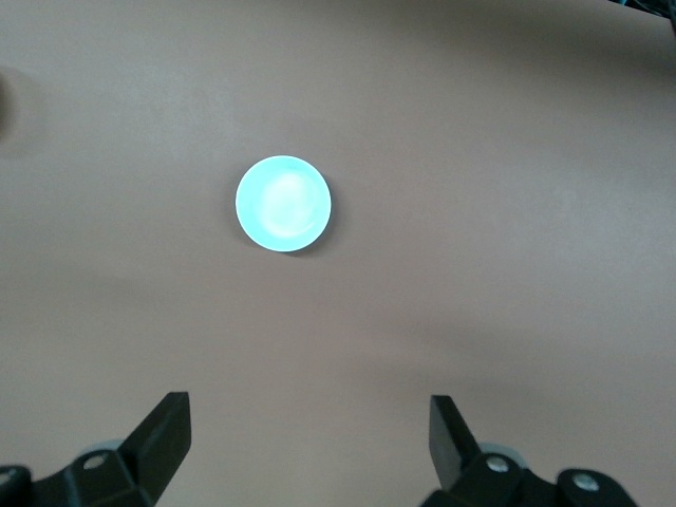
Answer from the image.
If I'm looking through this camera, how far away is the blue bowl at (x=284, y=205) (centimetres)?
55.5 cm
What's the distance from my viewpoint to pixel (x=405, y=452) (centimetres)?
60.1 cm
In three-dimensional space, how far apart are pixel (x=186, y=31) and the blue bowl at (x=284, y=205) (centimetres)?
26.1 cm
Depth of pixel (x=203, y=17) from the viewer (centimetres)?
53.0 cm
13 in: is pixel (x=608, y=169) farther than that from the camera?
yes
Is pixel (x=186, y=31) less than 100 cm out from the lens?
yes
